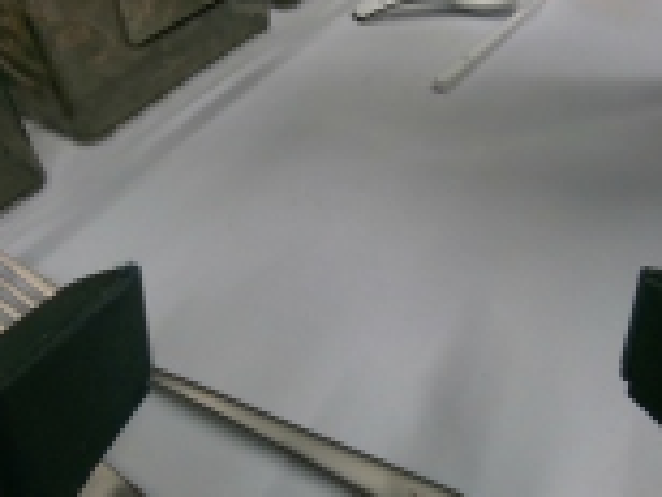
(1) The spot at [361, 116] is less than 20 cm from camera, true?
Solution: no
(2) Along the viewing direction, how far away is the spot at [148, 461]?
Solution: around 13.9 cm
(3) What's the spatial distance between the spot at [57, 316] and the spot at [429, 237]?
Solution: around 15.5 cm
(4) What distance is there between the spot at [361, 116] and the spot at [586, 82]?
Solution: around 14.6 cm
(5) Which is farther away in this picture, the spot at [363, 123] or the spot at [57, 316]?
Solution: the spot at [363, 123]
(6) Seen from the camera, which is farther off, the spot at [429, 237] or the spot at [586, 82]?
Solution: the spot at [586, 82]
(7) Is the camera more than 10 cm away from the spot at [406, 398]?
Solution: yes
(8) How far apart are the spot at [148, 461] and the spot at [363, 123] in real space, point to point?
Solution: around 18.0 cm
